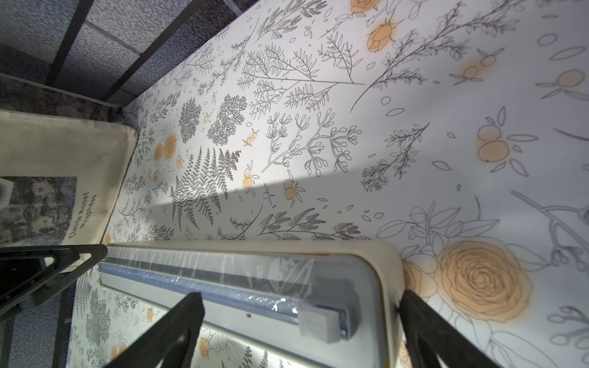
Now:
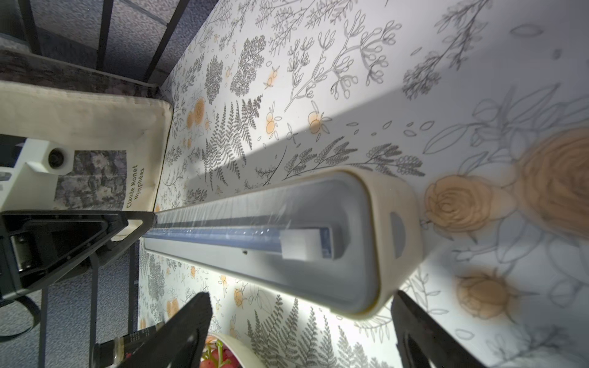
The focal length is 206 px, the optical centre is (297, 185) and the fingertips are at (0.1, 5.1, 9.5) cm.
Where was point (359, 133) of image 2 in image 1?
[328, 208]
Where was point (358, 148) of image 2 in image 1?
[326, 221]
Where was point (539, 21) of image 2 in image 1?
[449, 162]
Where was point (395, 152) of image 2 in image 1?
[356, 231]
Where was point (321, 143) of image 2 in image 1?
[295, 209]
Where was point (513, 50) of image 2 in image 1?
[433, 176]
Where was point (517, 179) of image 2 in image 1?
[437, 269]
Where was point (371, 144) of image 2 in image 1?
[337, 220]
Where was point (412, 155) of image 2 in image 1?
[368, 236]
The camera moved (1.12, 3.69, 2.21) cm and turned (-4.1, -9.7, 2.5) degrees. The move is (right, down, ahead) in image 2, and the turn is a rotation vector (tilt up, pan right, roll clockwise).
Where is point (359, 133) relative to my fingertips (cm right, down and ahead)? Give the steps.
Match in image 1: (328, 208)
Lens distortion: small, but non-square pixels can throw off triangulation
Depth by eye ~ 13.8 cm
Right of the camera ~ 4.2 cm
Down from the camera ~ -3.3 cm
From the fingertips = (right, down, depth) - fingertips = (4.2, -3.3, 13.8) - (0.1, 5.1, 9.5) = (4.1, -8.4, 4.3) cm
Between the fingers? no
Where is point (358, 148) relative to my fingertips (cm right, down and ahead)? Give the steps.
Match in image 1: (326, 221)
Lens distortion: small, but non-square pixels can throw off triangulation
Depth by eye ~ 13.8 cm
Right of the camera ~ 4.1 cm
Down from the camera ~ -2.3 cm
From the fingertips = (right, down, depth) - fingertips = (4.1, -2.3, 13.8) - (0.1, 5.1, 9.5) = (4.0, -7.4, 4.3) cm
Between the fingers? no
